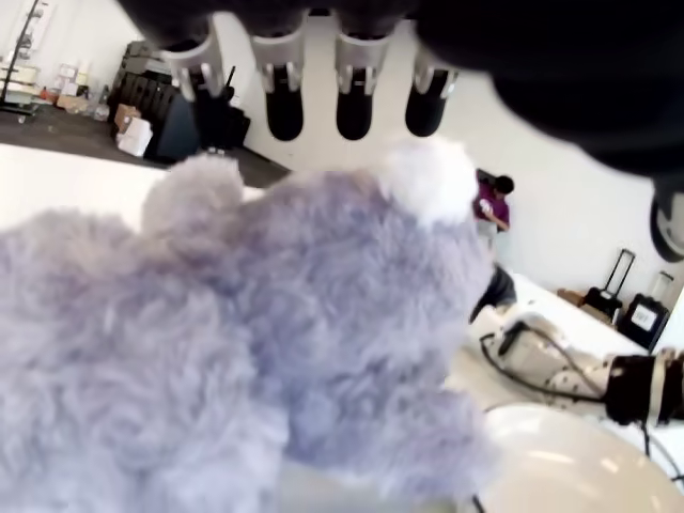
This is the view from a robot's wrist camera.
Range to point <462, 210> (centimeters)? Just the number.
14.7
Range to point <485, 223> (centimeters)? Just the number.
389.2
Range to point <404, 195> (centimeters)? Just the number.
14.2
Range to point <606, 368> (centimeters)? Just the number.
27.7
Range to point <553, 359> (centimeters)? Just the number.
31.0
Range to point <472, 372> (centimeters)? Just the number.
34.4
